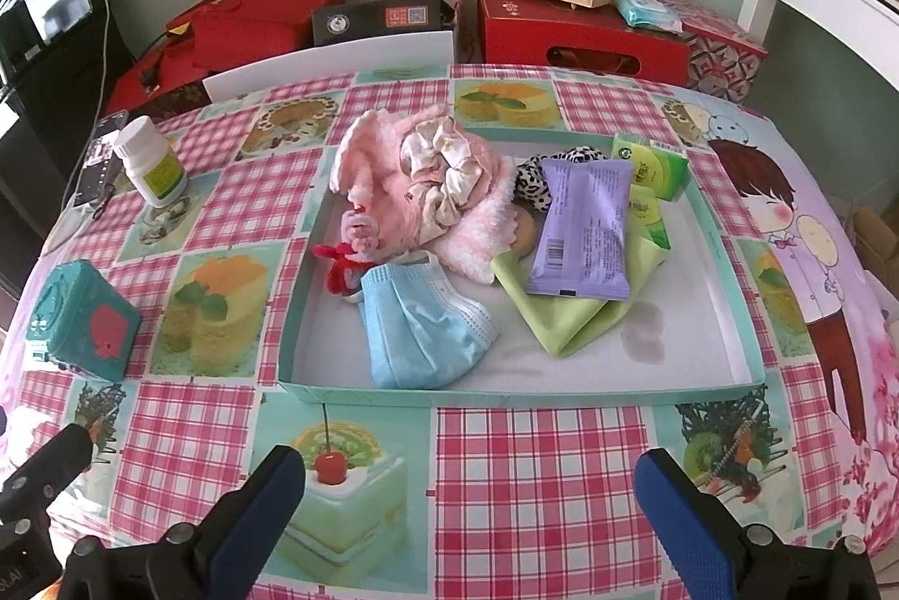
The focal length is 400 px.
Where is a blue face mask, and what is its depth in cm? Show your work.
Position in the image: (421, 330)
Edges: (367, 338), (479, 303)
Size in the image = sqrt((479 - 367)**2 + (338 - 303)**2) = 117 px
True size ~ 6.7 cm
Distance = focal length * true size / size in the image = 400 * 6.7 / 117 = 22.9 cm
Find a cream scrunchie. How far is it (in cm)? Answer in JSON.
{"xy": [446, 169], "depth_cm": 25.3}
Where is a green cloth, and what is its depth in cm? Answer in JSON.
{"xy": [572, 317], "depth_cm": 22.6}
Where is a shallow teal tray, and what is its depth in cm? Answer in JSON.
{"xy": [727, 279], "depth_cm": 24.0}
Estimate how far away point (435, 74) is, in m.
0.41
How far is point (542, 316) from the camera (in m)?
0.23
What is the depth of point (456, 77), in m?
0.40
